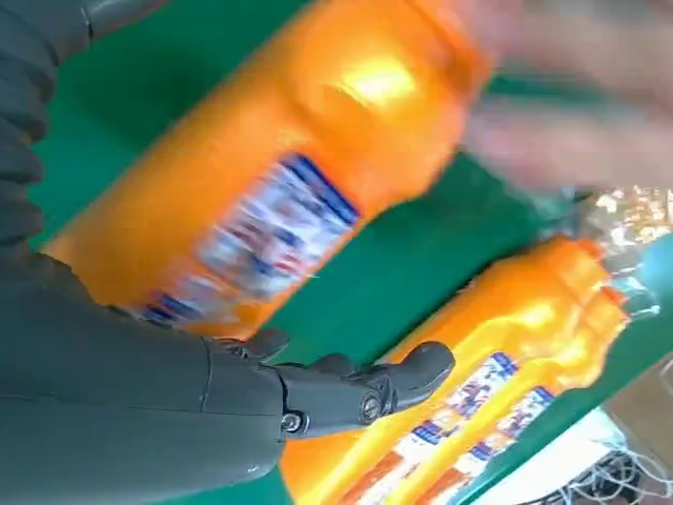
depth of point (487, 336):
29.1 centimetres
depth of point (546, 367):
34.6 centimetres
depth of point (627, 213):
35.5 centimetres
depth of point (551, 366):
34.6 centimetres
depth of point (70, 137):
17.3 centimetres
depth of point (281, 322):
27.9 centimetres
